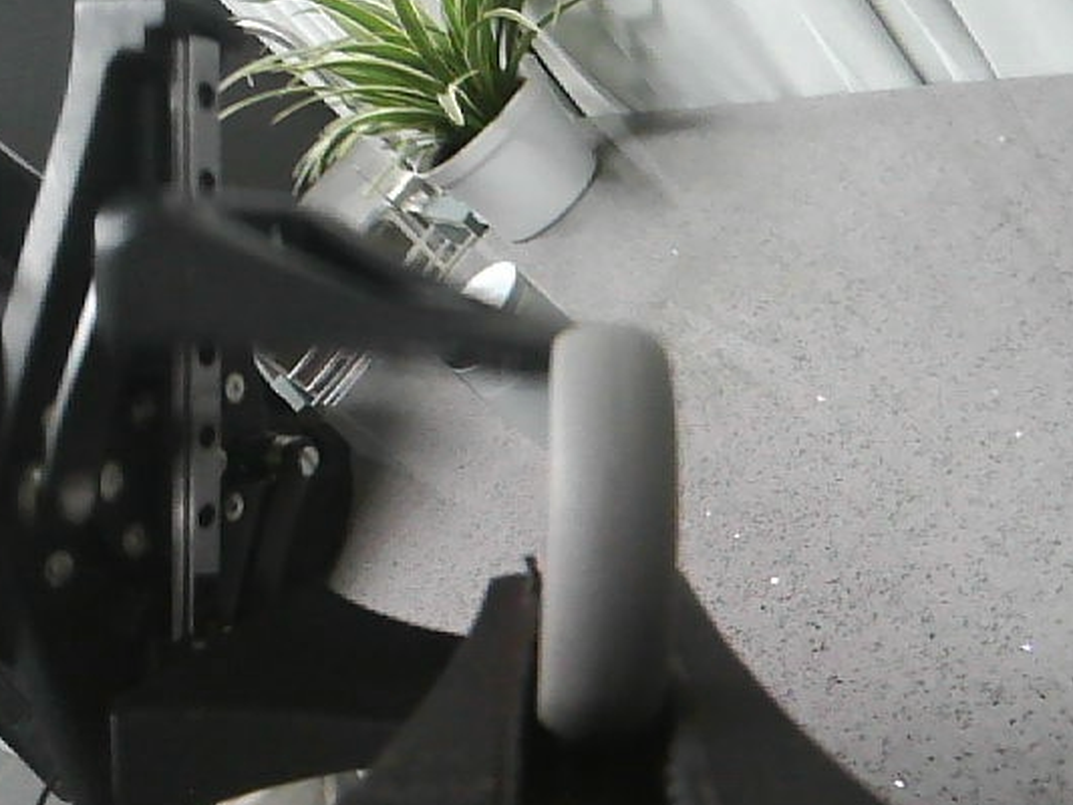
Query: Determine the physical width of the scissors at x=606, y=522. Measure in metres.
Result: 0.011
Query: I need the length of the scissors at x=606, y=522. Measure in metres.
Result: 0.036
Query: So how far away from us is the scissors at x=606, y=522 in this picture in metres?
Result: 0.082
